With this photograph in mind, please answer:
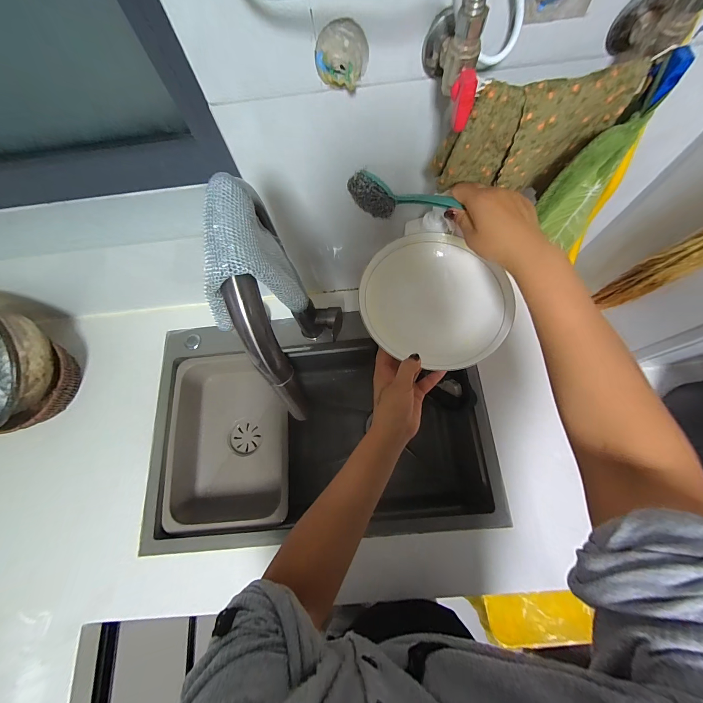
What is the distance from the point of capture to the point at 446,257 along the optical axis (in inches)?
17.70

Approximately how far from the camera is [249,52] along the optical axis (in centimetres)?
29.1

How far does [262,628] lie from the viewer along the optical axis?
10.10 inches

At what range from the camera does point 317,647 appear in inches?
10.37

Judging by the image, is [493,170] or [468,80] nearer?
[468,80]

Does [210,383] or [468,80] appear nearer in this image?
[468,80]

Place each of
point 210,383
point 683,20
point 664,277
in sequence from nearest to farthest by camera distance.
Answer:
1. point 683,20
2. point 664,277
3. point 210,383

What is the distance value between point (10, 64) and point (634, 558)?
138.2 centimetres

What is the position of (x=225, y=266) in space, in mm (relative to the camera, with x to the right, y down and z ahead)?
(-88, -60, 213)

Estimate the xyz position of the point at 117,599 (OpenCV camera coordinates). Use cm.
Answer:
(-81.9, 86.8, 106.4)

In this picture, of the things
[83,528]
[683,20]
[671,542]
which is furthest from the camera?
[83,528]

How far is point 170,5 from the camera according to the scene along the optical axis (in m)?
0.256

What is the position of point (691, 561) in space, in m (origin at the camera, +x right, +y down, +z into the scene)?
(0.192, 0.119, 0.172)

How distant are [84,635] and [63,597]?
2.253 feet

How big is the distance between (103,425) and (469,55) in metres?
1.335

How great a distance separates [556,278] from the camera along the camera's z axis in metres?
0.286

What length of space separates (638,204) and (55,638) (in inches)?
71.41

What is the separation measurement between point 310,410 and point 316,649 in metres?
0.595

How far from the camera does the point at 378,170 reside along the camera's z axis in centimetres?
41.1

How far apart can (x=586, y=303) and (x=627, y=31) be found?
0.263 metres

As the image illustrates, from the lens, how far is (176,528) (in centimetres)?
58.9

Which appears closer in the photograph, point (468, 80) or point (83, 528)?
point (468, 80)

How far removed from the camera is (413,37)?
0.286 m
